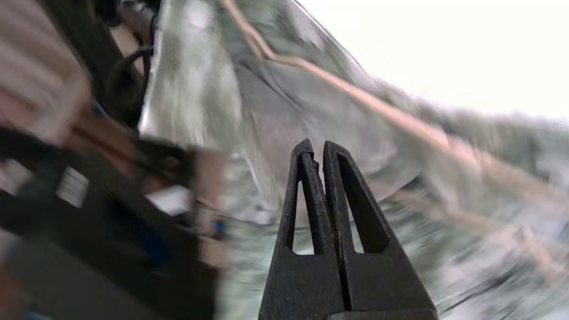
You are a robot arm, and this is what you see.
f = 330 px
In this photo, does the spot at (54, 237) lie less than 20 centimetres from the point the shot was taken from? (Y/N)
N
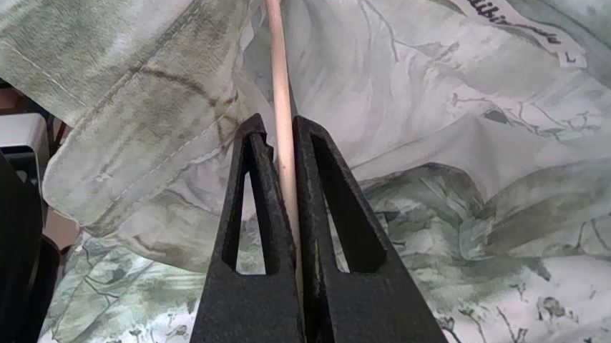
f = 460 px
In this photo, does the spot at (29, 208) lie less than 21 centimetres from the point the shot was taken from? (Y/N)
N
